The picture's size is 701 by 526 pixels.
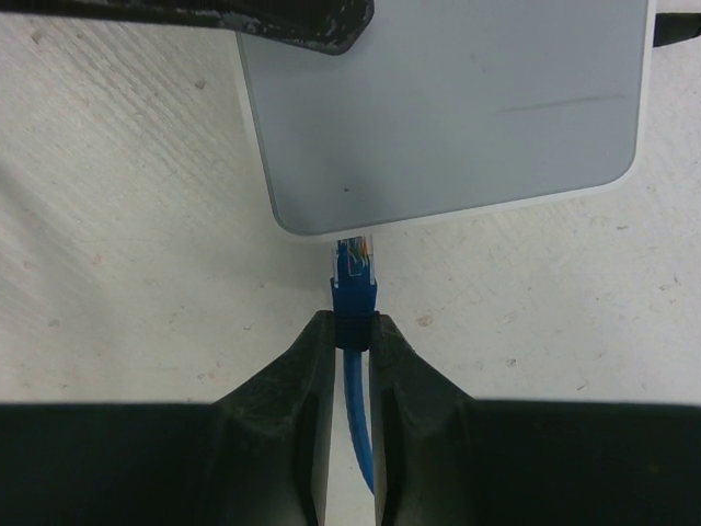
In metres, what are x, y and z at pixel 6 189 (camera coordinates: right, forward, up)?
(-0.096, 0.133, 0.021)

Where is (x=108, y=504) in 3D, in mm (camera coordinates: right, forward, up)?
(-15, 29, -15)

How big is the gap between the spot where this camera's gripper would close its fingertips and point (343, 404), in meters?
0.050

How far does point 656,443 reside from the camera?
0.031 m

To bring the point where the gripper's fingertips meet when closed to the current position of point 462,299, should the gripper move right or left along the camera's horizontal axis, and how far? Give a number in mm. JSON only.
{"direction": "right", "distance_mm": 40}

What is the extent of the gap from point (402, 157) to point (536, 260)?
7.4 centimetres

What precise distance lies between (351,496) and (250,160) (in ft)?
0.498

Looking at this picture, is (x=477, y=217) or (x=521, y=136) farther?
(x=477, y=217)

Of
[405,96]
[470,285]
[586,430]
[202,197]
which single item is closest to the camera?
[586,430]

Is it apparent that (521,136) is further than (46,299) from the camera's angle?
No

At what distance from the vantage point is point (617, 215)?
0.164 m

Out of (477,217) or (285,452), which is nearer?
(285,452)

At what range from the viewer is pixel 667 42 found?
0.135 meters

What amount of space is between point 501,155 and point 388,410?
8.1cm

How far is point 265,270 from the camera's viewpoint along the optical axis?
0.507 ft

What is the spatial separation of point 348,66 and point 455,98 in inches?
1.09

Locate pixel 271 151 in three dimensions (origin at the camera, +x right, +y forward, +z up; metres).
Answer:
(-0.020, 0.119, 0.028)

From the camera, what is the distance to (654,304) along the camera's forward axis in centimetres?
18.4

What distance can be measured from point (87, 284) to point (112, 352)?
26mm

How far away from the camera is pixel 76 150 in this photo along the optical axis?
0.131 m

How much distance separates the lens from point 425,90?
0.116 meters

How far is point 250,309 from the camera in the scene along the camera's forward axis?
16.0 centimetres

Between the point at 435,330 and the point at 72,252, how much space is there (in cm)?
12.2

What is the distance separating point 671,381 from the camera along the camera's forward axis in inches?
8.09

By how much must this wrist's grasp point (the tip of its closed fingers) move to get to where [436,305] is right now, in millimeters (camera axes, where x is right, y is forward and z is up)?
(30, 21, 3)

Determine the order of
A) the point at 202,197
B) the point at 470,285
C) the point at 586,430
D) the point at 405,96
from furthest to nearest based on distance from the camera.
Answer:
1. the point at 470,285
2. the point at 202,197
3. the point at 405,96
4. the point at 586,430

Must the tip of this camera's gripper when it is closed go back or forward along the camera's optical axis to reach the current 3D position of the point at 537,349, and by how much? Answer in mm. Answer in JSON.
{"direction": "forward", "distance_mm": 36}
